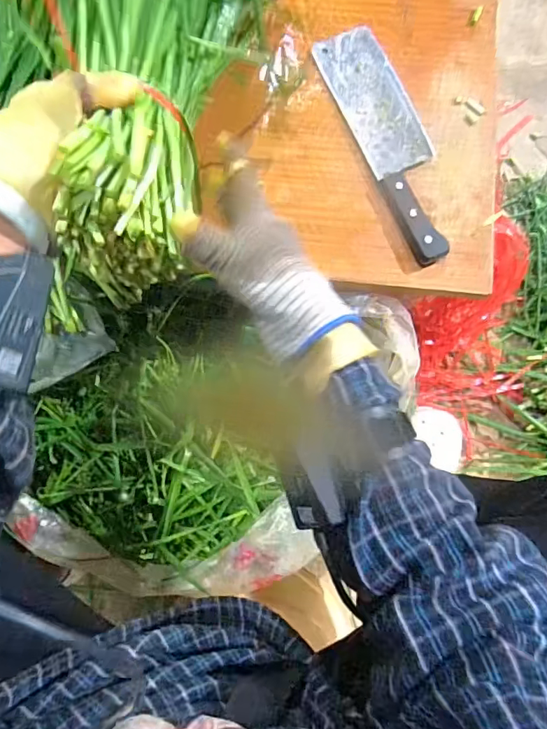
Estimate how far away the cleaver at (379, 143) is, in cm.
50.6
